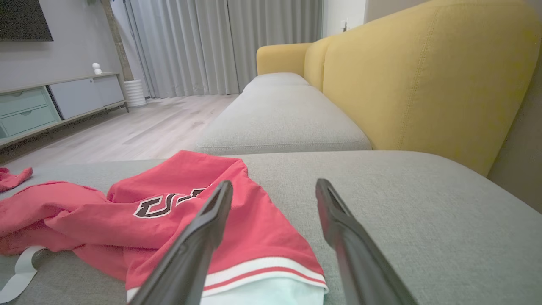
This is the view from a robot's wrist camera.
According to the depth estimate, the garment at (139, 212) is 202 mm from the camera.
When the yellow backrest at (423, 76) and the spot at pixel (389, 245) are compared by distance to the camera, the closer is the spot at pixel (389, 245).
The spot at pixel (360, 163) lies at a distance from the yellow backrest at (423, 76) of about 293 mm.
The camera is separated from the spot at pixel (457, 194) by 293 mm.
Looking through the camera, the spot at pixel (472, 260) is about 198 mm away.
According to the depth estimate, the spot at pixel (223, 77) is 3551 mm from the camera.
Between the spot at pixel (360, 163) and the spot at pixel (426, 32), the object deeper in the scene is the spot at pixel (426, 32).
